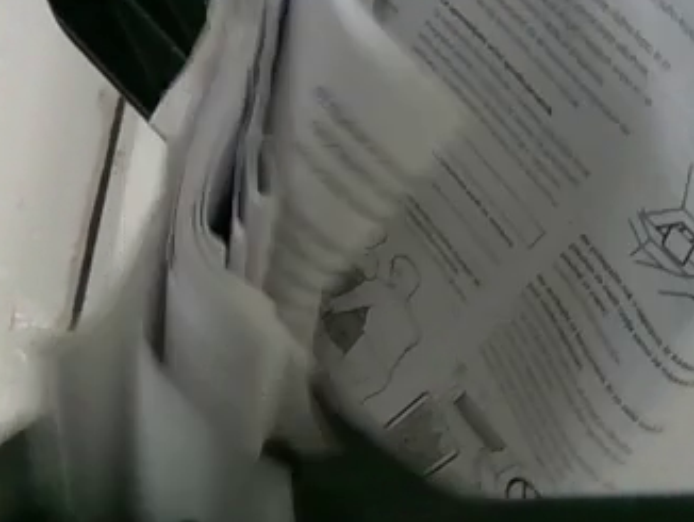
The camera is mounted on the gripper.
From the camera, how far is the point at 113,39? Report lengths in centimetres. The point at 113,39 lies at roughly 19.3 centimetres from the camera.
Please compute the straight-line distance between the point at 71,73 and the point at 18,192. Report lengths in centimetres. The straight-line distance between the point at 71,73 and the point at 18,192 is 6.2 centimetres.
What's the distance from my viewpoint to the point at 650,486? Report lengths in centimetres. The distance between the lens and the point at 650,486 is 27.8 centimetres.
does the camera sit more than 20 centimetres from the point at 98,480 No
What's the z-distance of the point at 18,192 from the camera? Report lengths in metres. The point at 18,192 appears at a camera distance of 0.379 metres.
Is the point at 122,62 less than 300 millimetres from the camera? Yes
